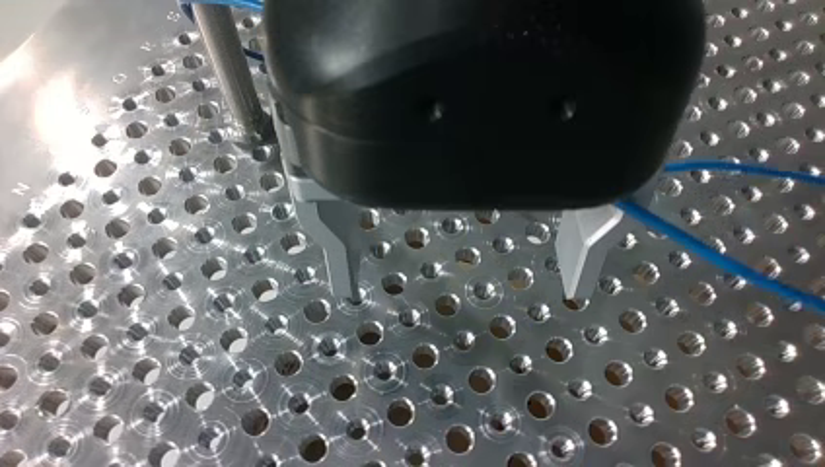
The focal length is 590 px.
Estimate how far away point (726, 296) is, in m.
0.209
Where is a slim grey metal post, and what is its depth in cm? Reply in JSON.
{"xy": [228, 74], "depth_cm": 20.5}
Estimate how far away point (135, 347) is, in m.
0.195
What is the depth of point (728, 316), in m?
0.205
